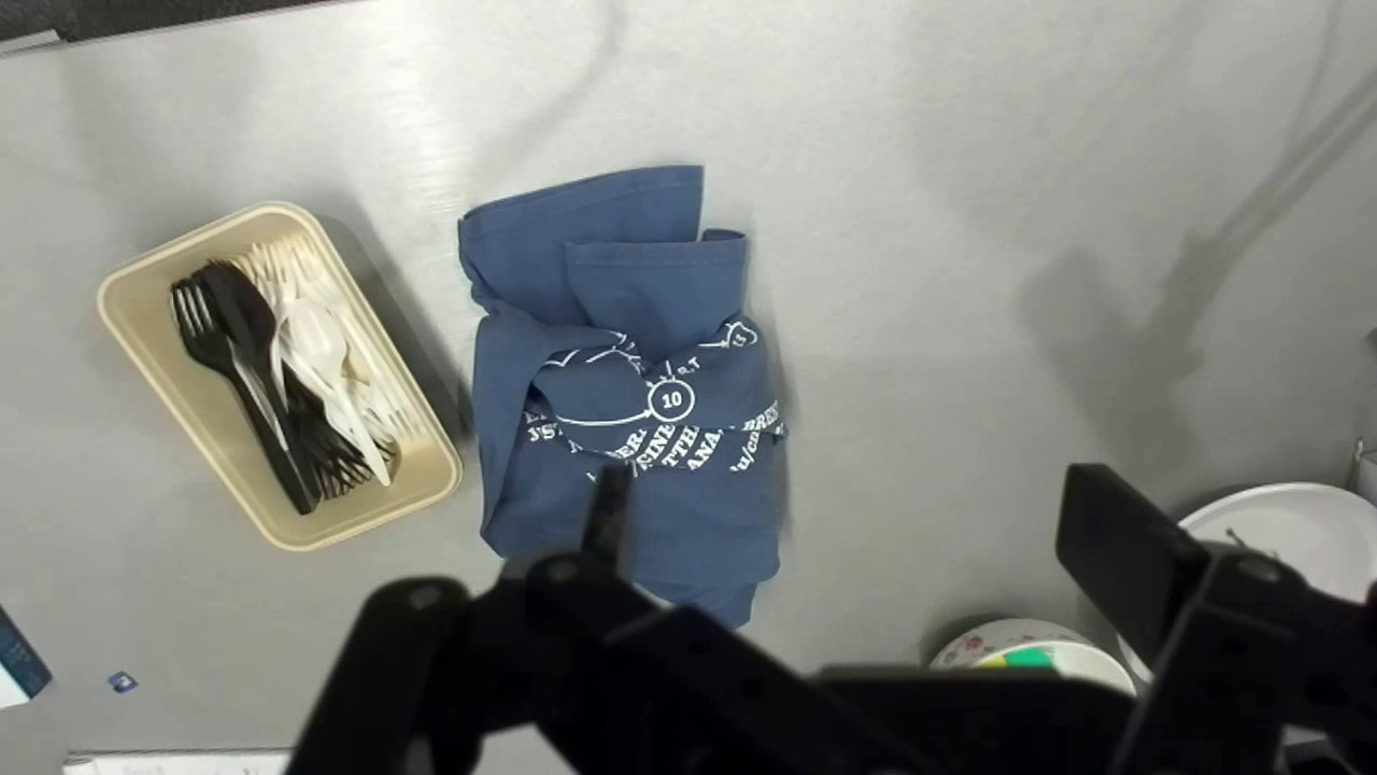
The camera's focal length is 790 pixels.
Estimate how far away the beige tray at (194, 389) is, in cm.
49.7
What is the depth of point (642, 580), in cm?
57.1
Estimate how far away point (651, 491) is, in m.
0.535
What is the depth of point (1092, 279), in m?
0.567
